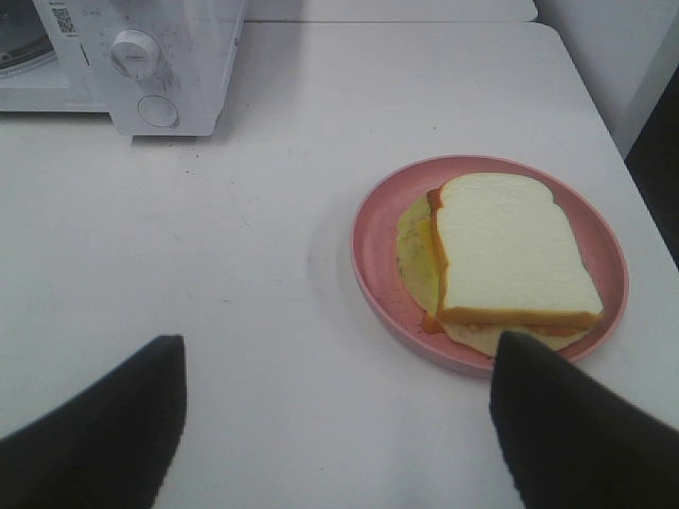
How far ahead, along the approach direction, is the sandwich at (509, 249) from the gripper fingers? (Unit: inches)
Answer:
9.4
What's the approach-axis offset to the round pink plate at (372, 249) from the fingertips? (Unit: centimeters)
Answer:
29.1
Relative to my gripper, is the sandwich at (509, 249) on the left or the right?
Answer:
right
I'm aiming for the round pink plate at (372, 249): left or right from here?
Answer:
right
